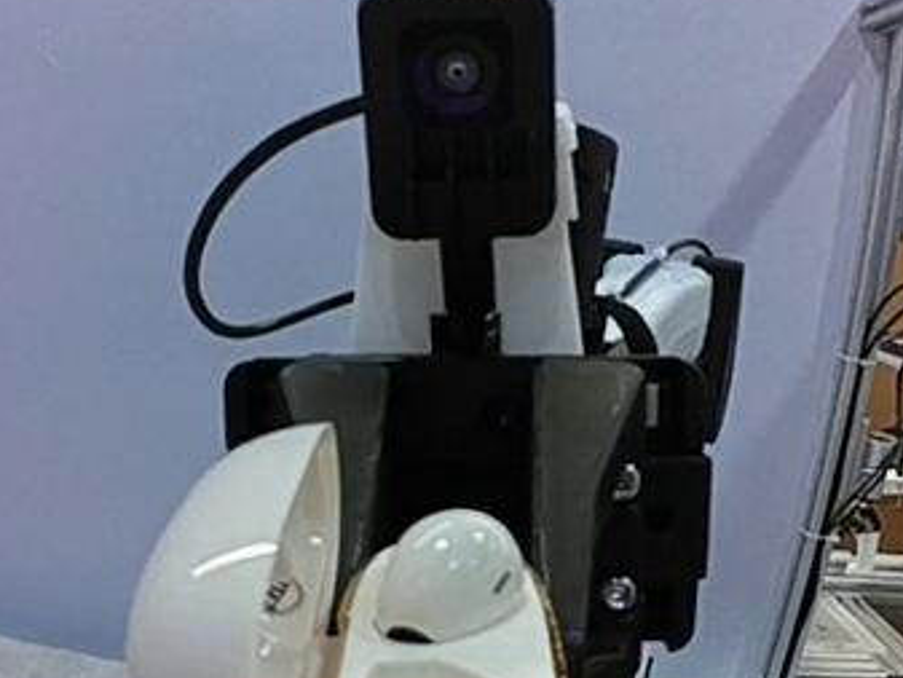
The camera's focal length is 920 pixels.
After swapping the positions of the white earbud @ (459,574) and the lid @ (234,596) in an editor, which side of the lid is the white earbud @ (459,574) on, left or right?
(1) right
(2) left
2
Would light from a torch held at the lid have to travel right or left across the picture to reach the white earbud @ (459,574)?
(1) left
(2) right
2
